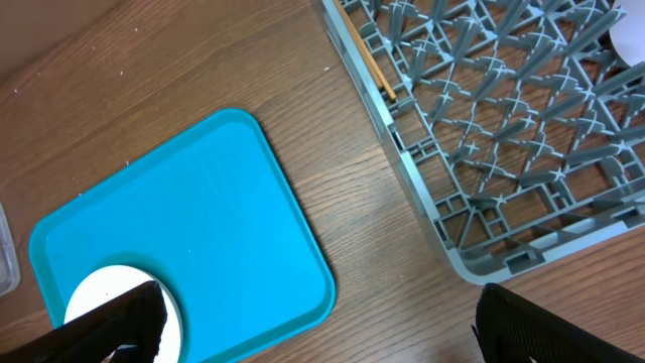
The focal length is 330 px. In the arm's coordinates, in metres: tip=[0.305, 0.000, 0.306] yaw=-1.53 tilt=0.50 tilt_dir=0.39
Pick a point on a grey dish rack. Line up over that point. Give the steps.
Grey dish rack: pixel (456, 53)
Going straight down, the gripper lands at: (368, 218)
Offset right in the picture ≈ 0.098 m
Offset up in the picture ≈ 0.186 m
Picture right, in the arm's axes = (cos(yaw), sin(yaw)) = (cos(-1.53), sin(-1.53)) = (0.041, -0.999)
Picture up, in the arm's axes = (-sin(yaw), cos(yaw)) = (0.999, 0.041)
Move = offset right × picture right + offset up × picture up = 0.098 × (0.041, -0.999) + 0.186 × (0.999, 0.041) = (0.190, -0.090) m
Goal = tip + move = (0.305, 0.000) + (0.190, -0.090) = (0.495, -0.090) m
Length of the move = √(0.190² + (-0.090)²) = 0.210 m
Lined up before the move (within 0.02 m)? 0.210 ≥ 0.02, so no
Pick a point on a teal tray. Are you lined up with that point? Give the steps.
Teal tray: pixel (194, 218)
Going straight down, the gripper lands at: (368, 218)
Offset right in the picture ≈ -0.240 m
Offset up in the picture ≈ -0.004 m
Picture right, in the arm's axes = (cos(yaw), sin(yaw)) = (cos(-1.53), sin(-1.53)) = (0.041, -0.999)
Picture up, in the arm's axes = (-sin(yaw), cos(yaw)) = (0.999, 0.041)
Move = offset right × picture right + offset up × picture up = -0.240 × (0.041, -0.999) + (-0.004) × (0.999, 0.041) = (-0.014, 0.240) m
Goal = tip + move = (0.305, 0.000) + (-0.014, 0.240) = (0.291, 0.240) m
Length of the move = √((-0.014)² + 0.240²) = 0.240 m
Lined up (within 0.02 m)? 0.240 ≥ 0.02, so no
